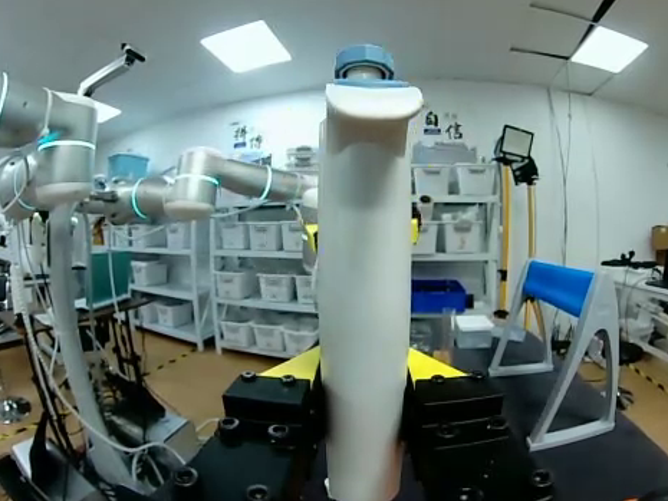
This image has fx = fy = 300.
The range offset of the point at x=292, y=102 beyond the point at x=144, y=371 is 0.86 meters.
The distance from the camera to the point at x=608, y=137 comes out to 2.00 meters.
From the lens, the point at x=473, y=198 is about 1.98 meters away.
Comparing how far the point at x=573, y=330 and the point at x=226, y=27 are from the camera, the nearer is the point at x=226, y=27.
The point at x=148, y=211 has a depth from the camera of 0.76 meters.
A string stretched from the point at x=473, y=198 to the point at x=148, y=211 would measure 1.98 meters.
